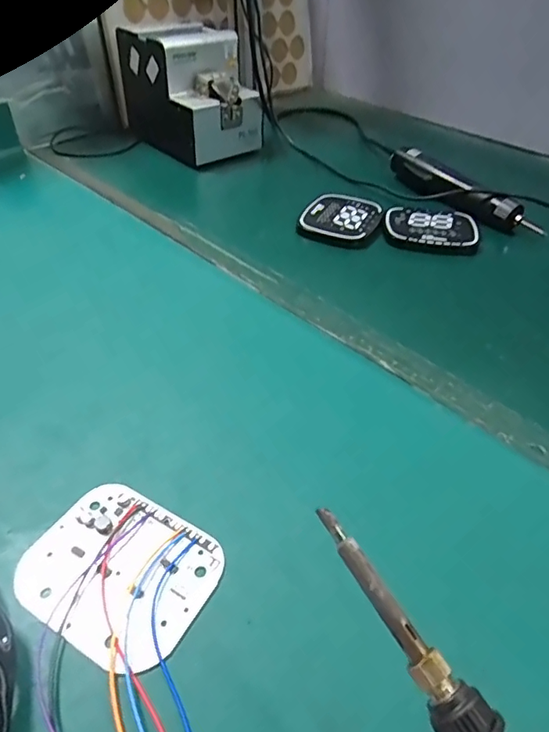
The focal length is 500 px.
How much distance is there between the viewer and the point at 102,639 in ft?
0.839

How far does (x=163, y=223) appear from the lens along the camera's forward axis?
23.37 inches

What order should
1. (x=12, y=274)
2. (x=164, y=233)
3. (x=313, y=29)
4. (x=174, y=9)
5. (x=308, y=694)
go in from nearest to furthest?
(x=308, y=694), (x=12, y=274), (x=164, y=233), (x=174, y=9), (x=313, y=29)

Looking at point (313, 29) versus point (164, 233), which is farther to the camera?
point (313, 29)

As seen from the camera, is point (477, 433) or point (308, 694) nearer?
point (308, 694)

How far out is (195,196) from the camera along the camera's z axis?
0.732 meters

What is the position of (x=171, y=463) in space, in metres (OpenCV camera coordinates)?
(-0.070, 0.067, 0.344)

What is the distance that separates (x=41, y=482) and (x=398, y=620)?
248 millimetres

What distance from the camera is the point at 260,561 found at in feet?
0.941

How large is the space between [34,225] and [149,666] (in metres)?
0.509

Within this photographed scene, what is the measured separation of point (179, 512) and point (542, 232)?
0.521 meters

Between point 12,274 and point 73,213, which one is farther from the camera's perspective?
point 73,213

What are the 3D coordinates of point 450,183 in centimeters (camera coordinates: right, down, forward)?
(23.0, -23.8, 65.7)

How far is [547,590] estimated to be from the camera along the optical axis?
358mm

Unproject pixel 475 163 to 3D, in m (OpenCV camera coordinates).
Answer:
(0.334, -0.338, 0.838)

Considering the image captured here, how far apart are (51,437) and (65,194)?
15.88 inches

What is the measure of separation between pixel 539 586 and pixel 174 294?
15.24 inches

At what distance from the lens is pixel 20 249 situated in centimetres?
55.1

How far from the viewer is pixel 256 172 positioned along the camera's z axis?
2.607 feet

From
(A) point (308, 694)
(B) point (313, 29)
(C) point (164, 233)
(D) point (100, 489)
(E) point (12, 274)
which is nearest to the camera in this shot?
(A) point (308, 694)

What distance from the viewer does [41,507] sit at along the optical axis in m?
0.313

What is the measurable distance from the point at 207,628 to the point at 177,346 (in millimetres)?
239

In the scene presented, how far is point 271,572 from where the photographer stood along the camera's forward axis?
28.2 centimetres
